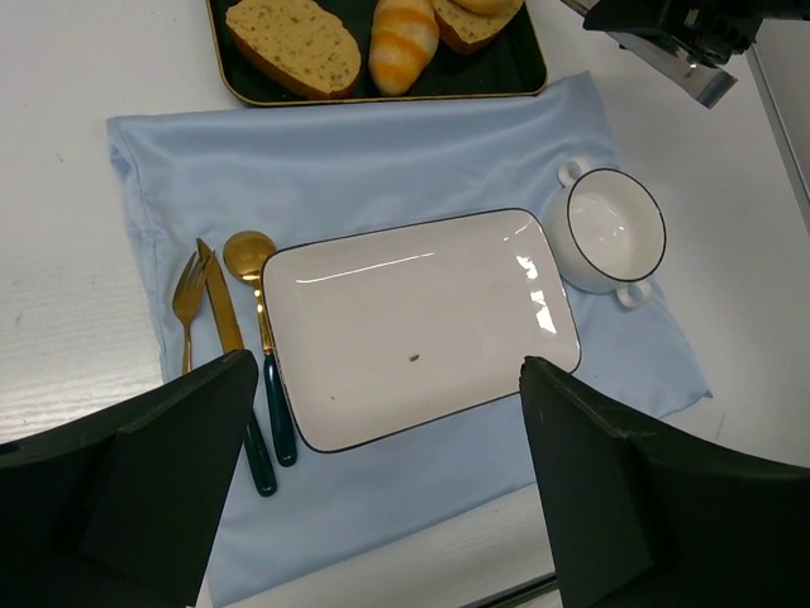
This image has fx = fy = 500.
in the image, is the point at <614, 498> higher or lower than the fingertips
lower
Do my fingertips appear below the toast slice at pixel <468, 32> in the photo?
yes
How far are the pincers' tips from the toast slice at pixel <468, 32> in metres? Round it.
0.43 metres
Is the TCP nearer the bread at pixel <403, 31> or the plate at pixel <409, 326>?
the plate
